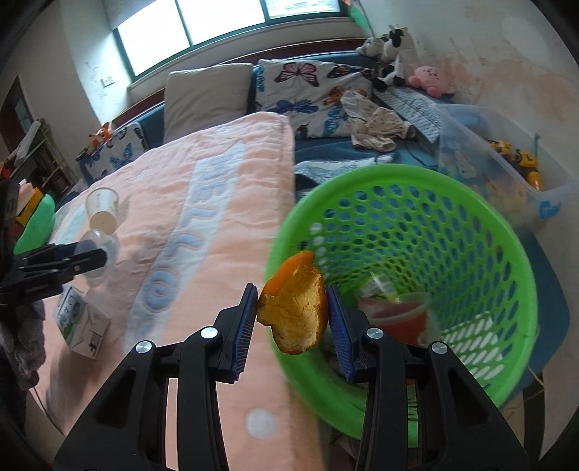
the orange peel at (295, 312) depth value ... 10 cm
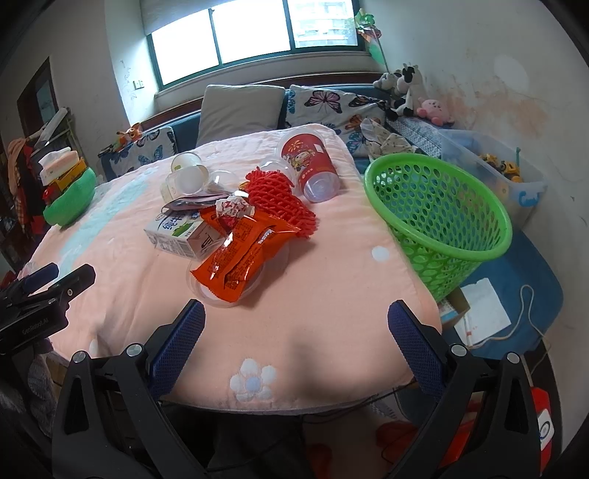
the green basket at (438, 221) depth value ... 44 cm
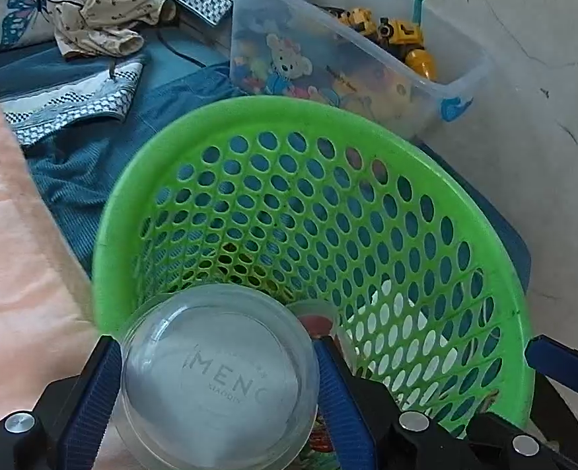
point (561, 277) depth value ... 76 cm
